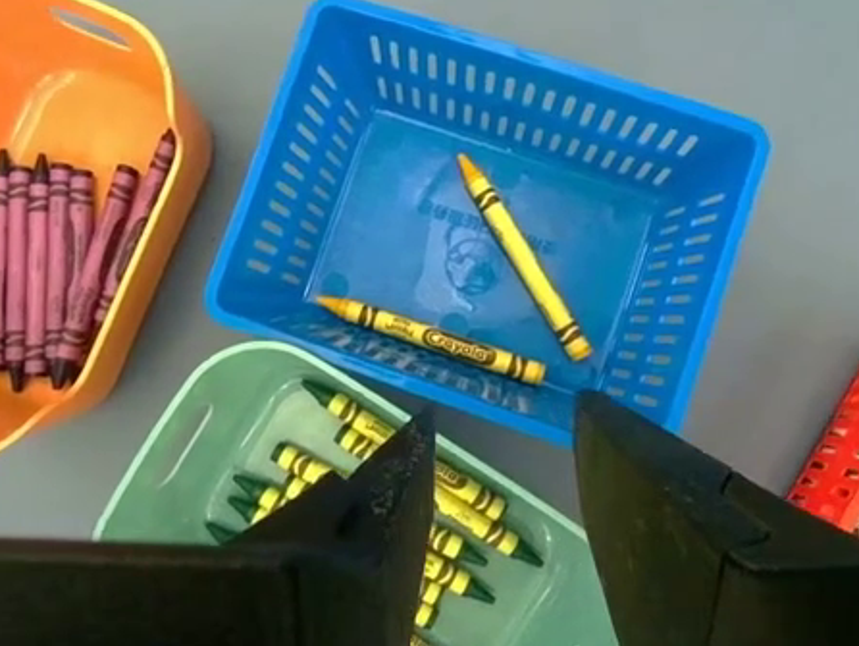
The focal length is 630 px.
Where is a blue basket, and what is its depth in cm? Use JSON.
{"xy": [624, 168], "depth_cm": 23.6}
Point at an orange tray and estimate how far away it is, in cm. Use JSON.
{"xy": [8, 66], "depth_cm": 24.2}
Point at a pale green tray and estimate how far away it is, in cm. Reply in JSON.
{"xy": [243, 409], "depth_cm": 23.3}
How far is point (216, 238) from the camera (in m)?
0.26
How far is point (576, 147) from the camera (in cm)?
23.2
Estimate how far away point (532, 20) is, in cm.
25.5
